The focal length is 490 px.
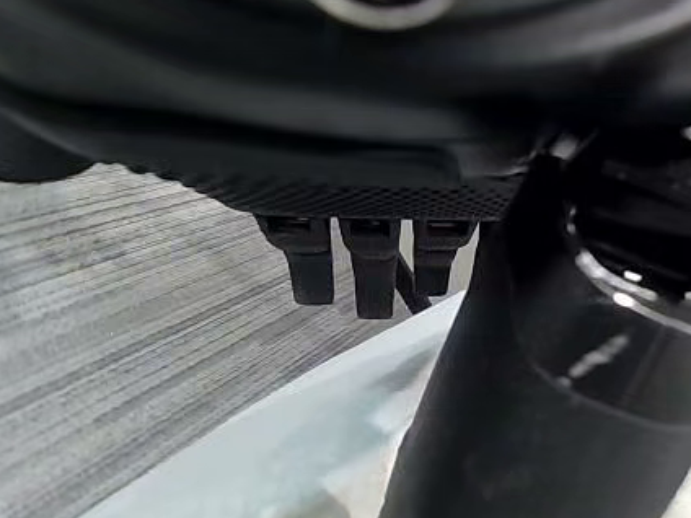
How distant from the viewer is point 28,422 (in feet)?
1.882

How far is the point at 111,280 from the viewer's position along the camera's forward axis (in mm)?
692

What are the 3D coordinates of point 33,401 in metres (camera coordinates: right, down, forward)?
(-0.332, 0.157, 0.586)

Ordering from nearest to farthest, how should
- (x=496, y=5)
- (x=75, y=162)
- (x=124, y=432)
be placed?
(x=496, y=5), (x=75, y=162), (x=124, y=432)

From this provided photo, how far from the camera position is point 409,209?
9.0cm

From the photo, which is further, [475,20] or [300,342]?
[300,342]

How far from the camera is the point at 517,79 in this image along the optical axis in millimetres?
51

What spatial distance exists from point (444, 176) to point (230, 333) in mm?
710

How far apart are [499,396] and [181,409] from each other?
67.1 cm

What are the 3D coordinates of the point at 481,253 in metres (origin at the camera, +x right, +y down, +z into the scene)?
(0.020, -0.001, 0.072)

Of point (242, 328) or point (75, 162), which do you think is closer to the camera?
point (75, 162)

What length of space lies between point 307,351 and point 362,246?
686 mm

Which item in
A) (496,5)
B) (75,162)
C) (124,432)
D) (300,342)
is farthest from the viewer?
(300,342)

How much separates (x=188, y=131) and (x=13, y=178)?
0.287 ft

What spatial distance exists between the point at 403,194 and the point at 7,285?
0.665m

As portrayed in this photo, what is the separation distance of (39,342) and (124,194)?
0.762 ft

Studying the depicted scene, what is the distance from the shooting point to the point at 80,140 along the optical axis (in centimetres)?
7.0

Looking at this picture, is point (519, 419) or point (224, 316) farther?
point (224, 316)

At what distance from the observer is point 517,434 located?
0.058 metres

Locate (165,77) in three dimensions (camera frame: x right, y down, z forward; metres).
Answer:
(-0.018, -0.018, 0.057)

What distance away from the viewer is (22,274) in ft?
2.099

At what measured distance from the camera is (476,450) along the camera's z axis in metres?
0.061

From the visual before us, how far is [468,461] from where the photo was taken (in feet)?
0.203
